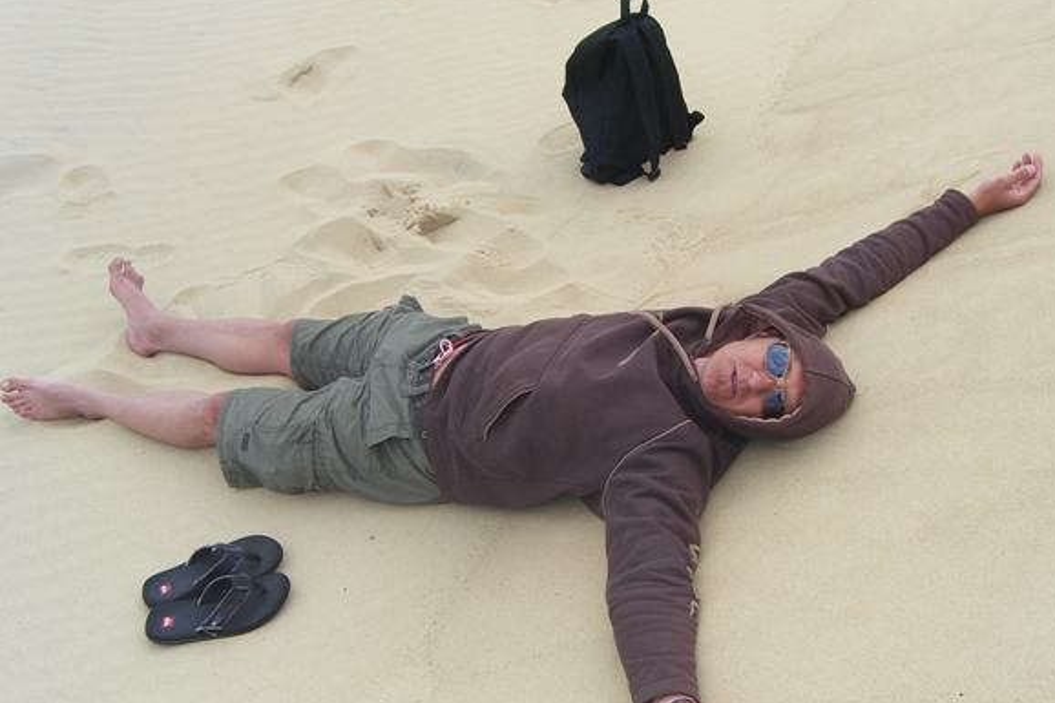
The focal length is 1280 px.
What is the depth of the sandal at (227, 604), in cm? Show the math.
Opposite edges: (147, 617), (288, 595)
True span ≈ 26.4 cm
Span in pixels = sqrt((288 - 147)^2 + (617 - 595)^2) = 143 px
Depth = focal length * true span / span in pixels = 1280 * 26.4 / 143 = 236.3 cm
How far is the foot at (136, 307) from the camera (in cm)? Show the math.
Opposite edges: (120, 258), (153, 355)
True span ≈ 24.7 cm
Span in pixels = sqrt((153 - 120)^2 + (355 - 258)^2) = 102 px
Depth = focal length * true span / span in pixels = 1280 * 24.7 / 102 = 310.0 cm
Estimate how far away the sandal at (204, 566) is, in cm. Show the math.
Opposite edges: (142, 589), (281, 545)
True span ≈ 27.8 cm
Span in pixels = sqrt((281 - 142)^2 + (589 - 545)^2) = 146 px
Depth = focal length * true span / span in pixels = 1280 * 27.8 / 146 = 243.7 cm
